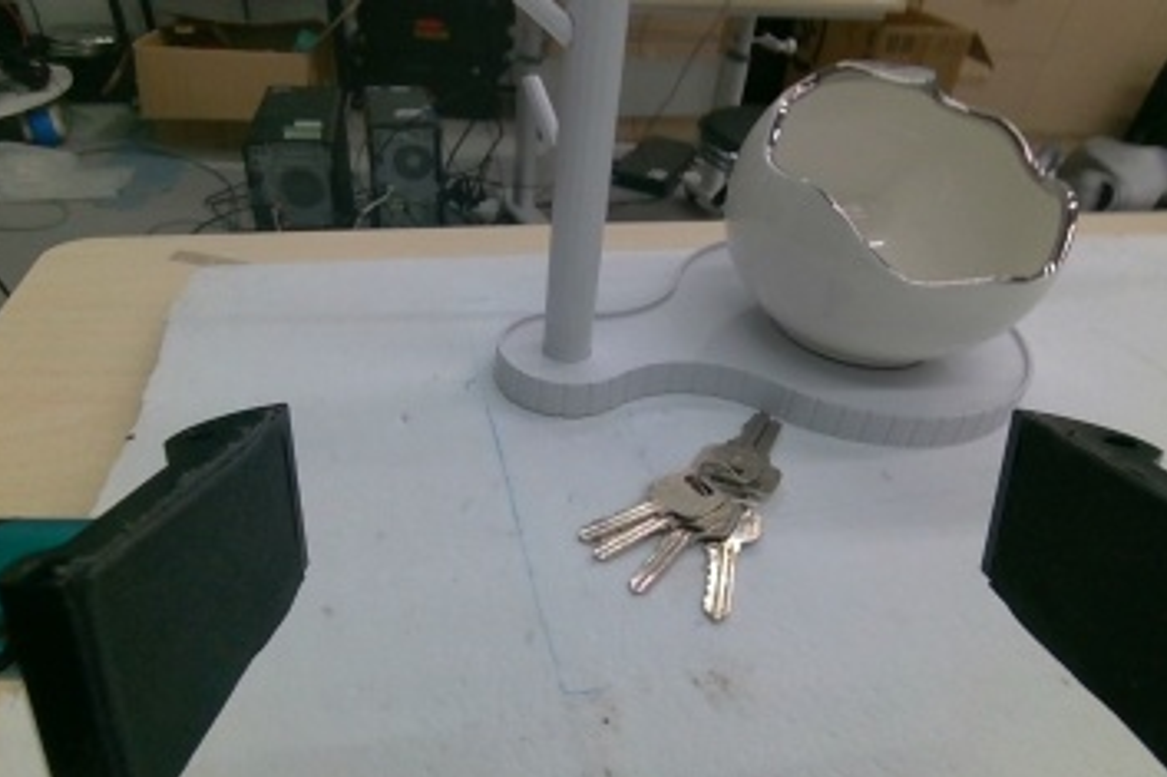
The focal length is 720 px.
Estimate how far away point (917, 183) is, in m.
0.337
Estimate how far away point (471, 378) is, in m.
0.303
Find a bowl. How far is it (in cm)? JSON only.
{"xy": [900, 216], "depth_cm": 34.3}
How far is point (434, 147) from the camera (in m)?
1.584
